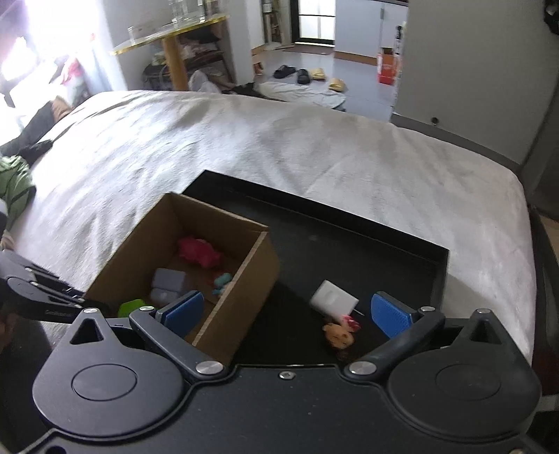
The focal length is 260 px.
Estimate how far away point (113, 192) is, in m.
0.49
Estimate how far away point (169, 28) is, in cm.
76.5
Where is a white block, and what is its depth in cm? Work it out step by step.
Position in the image: (333, 298)
Edge pixels: (315, 291), (350, 313)
Size in pixels = sqrt((350 - 315)^2 + (313 - 291)^2) = 41 px
Real size: about 5.1 cm
Depth = focal length * real size / size in pixels = 260 * 5.1 / 41 = 32.3 cm
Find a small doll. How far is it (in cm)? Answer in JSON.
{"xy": [340, 331], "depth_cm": 27.0}
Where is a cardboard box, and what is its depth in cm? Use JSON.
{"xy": [139, 244], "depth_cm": 29.3}
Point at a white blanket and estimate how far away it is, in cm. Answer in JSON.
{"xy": [279, 147], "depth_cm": 54.6}
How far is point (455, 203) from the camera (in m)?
0.41
